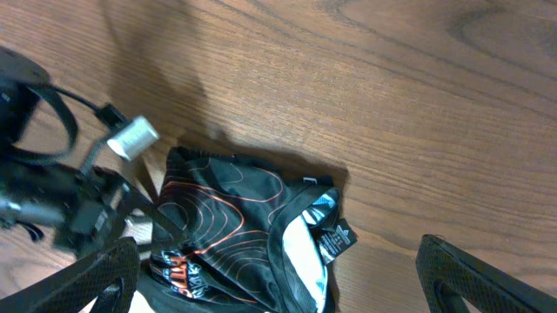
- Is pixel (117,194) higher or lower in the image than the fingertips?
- Higher
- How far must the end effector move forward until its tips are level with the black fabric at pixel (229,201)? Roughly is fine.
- Roughly 7 in
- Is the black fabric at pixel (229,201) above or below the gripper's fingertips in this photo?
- Above
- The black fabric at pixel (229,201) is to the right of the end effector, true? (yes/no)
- No
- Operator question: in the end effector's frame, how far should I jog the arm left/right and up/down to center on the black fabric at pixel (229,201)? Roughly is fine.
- 2 in left, 4 in down
